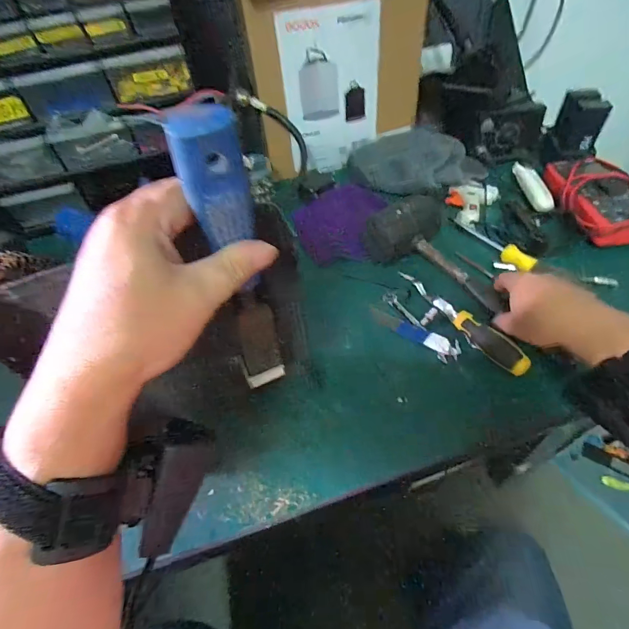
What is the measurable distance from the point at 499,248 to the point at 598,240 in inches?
5.32

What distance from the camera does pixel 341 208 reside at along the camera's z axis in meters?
0.587

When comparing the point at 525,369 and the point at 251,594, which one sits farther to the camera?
the point at 251,594

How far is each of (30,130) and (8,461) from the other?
0.578 m

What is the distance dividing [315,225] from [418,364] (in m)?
0.258

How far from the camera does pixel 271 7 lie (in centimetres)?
51.0

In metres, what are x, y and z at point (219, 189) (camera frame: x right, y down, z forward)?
(-0.045, -0.059, 0.178)

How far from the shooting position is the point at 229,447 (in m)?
0.372

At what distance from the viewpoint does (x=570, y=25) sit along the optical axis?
1.462 meters

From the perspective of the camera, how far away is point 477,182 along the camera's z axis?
1.945ft

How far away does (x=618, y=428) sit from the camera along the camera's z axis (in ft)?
1.045

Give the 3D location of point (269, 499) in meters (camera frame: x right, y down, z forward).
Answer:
(-0.041, 0.171, 0.349)

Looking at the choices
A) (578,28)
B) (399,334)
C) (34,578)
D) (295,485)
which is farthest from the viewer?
(578,28)

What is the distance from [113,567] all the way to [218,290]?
0.155m

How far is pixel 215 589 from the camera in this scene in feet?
1.690

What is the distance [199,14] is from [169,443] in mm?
569

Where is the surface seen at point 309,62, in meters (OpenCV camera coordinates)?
(-0.008, -0.374, 0.561)

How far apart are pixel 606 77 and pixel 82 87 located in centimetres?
183.8

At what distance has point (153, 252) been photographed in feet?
0.562

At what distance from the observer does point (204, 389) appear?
1.225 ft

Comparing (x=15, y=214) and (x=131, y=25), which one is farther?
(x=15, y=214)

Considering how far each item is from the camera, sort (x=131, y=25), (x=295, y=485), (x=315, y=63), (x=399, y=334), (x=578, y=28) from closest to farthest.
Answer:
(x=295, y=485) < (x=399, y=334) < (x=131, y=25) < (x=315, y=63) < (x=578, y=28)

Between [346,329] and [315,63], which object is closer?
[346,329]
